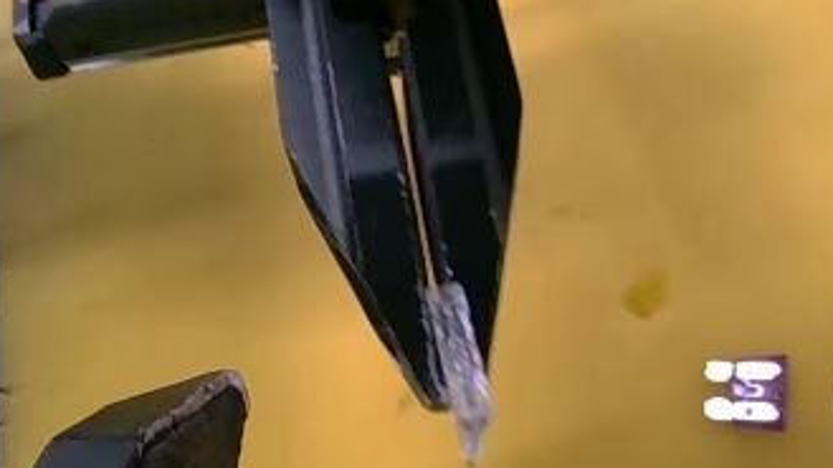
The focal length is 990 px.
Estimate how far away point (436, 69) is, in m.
0.136
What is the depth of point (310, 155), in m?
0.131
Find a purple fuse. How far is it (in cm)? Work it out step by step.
Pixel: (745, 390)
Edges: (712, 393), (786, 393)
Apparent span = 786 - 712 = 74 px
True span ≈ 1.6 cm
Distance = focal length · true span / apparent span = 990 · 1.6 / 74 = 21.4 cm
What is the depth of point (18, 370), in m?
0.284
